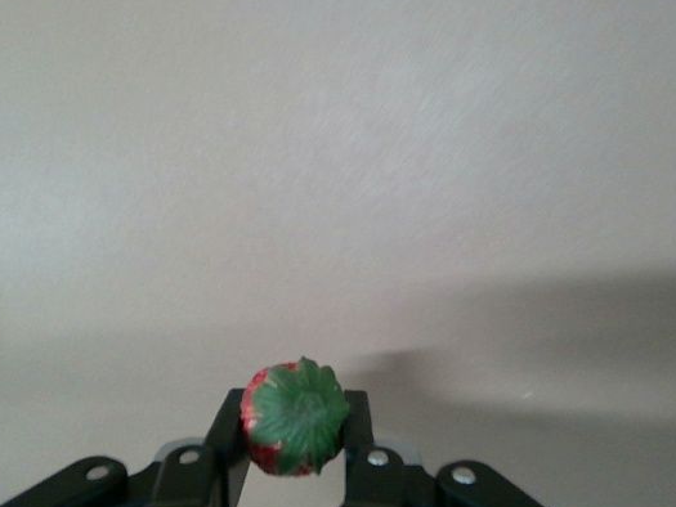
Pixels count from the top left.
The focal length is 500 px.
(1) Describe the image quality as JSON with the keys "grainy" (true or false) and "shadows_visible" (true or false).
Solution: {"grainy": true, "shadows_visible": true}
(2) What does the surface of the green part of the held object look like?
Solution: It has ridges that spread outward from the middle, like a leafy cap.
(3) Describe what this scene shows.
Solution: A black gripper holds a red and green strawberry, which looks like a toy or model, between its two fingers. Behind it is a plain, pale grey surface with soft shadows on the right side.
(4) Please tell me the depth of the point at (386, 77) as seen from the camera. A rough figure will do.
Solution: The point at (386, 77) sits 19 centimetres from the camera.
